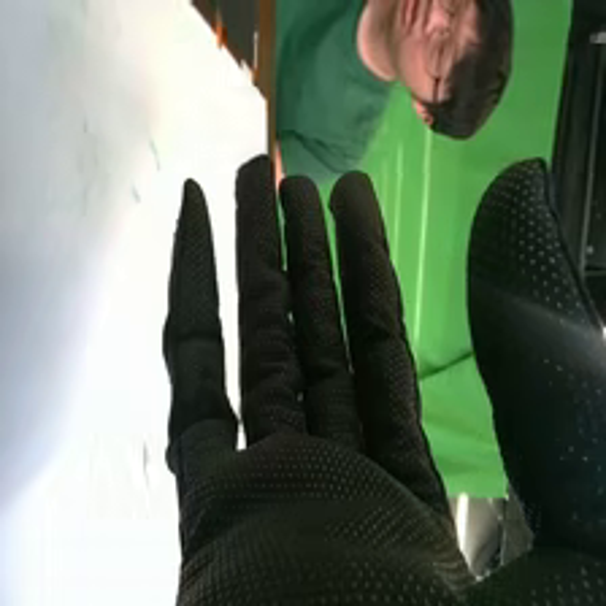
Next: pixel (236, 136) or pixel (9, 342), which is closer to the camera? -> pixel (9, 342)
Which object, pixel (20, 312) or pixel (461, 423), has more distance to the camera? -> pixel (461, 423)
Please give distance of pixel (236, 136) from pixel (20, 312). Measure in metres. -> 0.270
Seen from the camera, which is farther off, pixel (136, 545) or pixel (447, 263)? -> pixel (447, 263)
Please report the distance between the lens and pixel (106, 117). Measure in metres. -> 0.161
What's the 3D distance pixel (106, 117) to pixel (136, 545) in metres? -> 0.150
